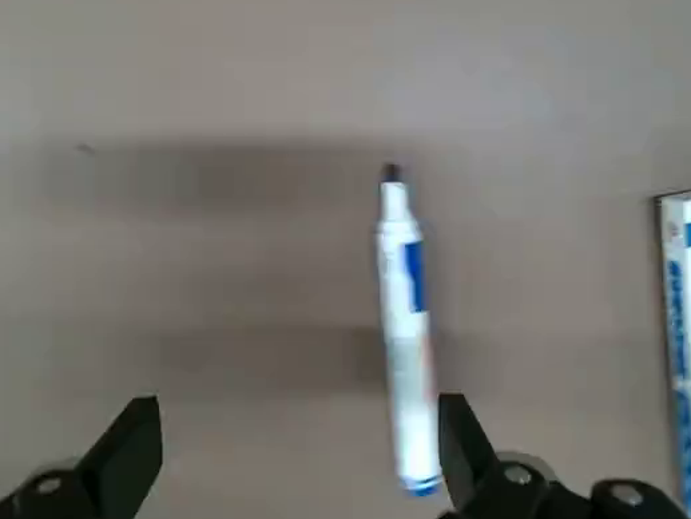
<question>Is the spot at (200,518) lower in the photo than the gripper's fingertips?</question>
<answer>Yes.</answer>
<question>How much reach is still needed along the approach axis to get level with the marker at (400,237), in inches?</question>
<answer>About 2.1 inches.</answer>
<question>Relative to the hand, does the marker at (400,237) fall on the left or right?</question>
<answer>Right.</answer>
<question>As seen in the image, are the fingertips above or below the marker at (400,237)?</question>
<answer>Below.</answer>
